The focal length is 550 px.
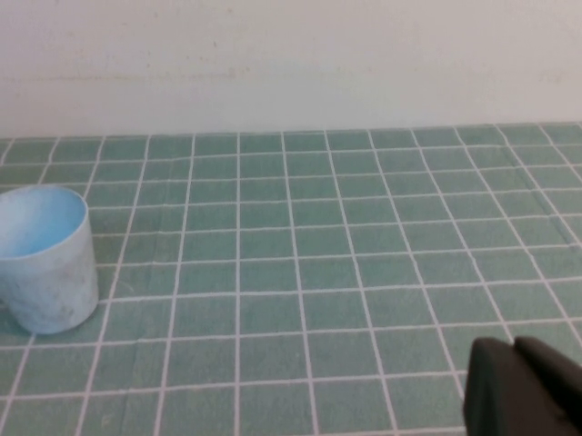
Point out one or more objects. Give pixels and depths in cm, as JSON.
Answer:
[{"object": "light blue cup", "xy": [45, 259], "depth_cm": 33.1}]

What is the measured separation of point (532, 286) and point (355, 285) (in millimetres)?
137

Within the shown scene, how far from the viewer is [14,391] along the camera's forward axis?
1.133 feet

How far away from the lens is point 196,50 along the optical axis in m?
0.526

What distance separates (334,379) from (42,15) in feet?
1.325

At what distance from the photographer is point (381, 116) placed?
590 millimetres

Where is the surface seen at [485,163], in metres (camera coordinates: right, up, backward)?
(0.202, 0.062, -0.554)

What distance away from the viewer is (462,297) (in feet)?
1.371

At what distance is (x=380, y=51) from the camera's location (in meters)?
0.542

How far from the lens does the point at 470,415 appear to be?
11.5 centimetres

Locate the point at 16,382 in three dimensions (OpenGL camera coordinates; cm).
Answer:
(-16.9, -10.0, -35.0)

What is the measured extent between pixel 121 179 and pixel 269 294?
0.653 ft

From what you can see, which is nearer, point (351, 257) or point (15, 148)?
point (351, 257)

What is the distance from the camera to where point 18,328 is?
38.2cm

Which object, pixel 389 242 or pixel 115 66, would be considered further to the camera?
pixel 115 66

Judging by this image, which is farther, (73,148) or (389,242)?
(73,148)

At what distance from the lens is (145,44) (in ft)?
1.702

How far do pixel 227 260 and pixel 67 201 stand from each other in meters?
0.128
